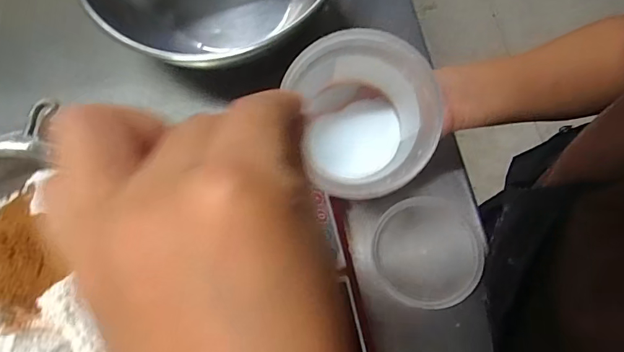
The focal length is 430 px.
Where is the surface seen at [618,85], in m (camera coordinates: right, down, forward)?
(0.249, -0.074, 0.349)

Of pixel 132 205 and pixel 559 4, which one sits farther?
pixel 559 4

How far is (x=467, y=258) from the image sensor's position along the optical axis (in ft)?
1.38

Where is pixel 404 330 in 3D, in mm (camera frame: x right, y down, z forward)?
(89, 149, 414)

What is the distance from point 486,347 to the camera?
15.85 inches

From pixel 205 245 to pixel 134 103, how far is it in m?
0.48

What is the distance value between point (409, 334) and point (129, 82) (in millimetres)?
424

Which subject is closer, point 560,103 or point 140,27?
point 560,103

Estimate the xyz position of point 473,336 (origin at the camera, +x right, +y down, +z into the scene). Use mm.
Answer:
(154, 152, 406)

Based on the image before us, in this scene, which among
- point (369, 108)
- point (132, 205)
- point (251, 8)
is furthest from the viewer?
point (251, 8)

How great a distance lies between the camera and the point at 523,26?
58.43 inches

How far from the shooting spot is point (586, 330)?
23.7 cm

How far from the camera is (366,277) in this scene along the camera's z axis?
1.379 feet

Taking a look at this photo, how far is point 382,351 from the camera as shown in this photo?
16.11 inches

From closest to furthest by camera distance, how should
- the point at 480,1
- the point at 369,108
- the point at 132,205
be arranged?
1. the point at 132,205
2. the point at 369,108
3. the point at 480,1

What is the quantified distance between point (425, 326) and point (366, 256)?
8.6 cm

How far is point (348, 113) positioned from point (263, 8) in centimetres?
24.4

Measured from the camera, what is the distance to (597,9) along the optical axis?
57.82 inches

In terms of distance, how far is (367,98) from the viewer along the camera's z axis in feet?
1.13

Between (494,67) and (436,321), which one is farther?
(436,321)

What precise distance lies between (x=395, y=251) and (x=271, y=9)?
0.32m

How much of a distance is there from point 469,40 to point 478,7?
0.11 m

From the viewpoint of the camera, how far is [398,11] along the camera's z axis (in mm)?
546
